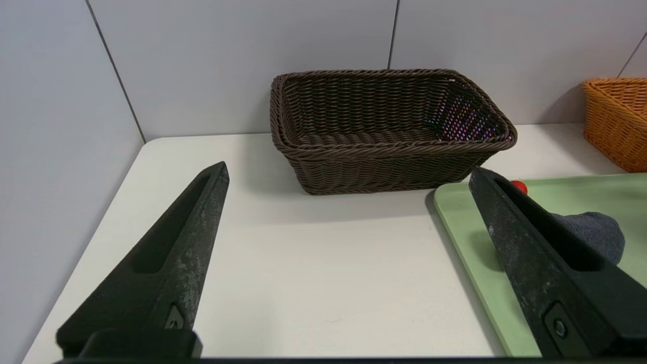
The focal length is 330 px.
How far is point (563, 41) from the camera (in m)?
0.498
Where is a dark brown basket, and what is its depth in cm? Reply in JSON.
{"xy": [389, 129], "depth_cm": 54.8}
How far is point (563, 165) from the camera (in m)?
0.505
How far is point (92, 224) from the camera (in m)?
0.398
